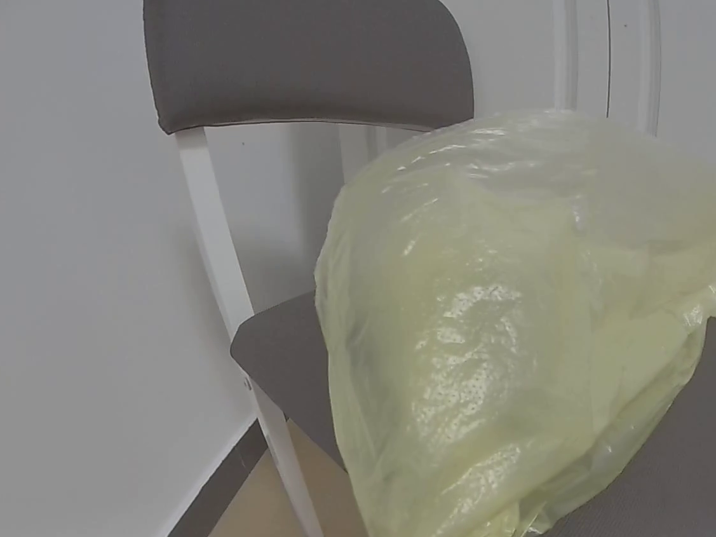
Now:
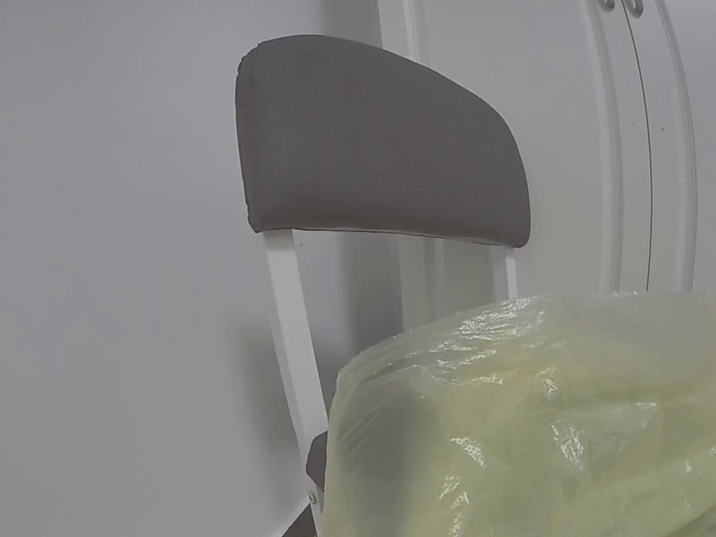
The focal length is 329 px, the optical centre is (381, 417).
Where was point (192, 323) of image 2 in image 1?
[131, 232]
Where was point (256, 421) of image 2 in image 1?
[206, 324]
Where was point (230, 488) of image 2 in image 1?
[186, 391]
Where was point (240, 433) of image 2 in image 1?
[190, 336]
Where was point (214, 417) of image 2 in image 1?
[162, 323]
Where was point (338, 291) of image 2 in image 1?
[285, 188]
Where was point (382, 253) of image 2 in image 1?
[334, 148]
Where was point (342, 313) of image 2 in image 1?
[291, 211]
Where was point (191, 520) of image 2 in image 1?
[150, 424]
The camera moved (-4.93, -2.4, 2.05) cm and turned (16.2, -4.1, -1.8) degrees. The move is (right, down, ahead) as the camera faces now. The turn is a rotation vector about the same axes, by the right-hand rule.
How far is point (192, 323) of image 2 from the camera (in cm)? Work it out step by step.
In image 1: (131, 232)
Lens distortion: too large to triangulate
Depth by eye ≈ 42.2 cm
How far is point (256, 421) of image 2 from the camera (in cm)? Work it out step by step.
In image 1: (206, 324)
Lens distortion: too large to triangulate
Depth by eye ≈ 56.0 cm
